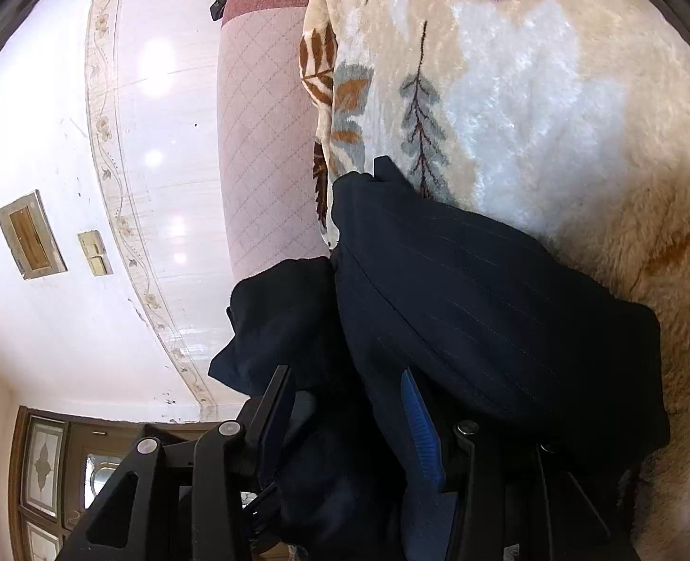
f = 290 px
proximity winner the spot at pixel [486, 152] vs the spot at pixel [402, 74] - The spot at pixel [486, 152].
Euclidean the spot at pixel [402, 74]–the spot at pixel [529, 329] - 17.4 centimetres.
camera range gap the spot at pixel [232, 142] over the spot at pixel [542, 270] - 31.2 centimetres.
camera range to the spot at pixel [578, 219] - 6.1 centimetres.
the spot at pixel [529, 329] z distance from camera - 6.9 centimetres.
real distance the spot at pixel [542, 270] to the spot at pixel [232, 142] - 43.8 centimetres.
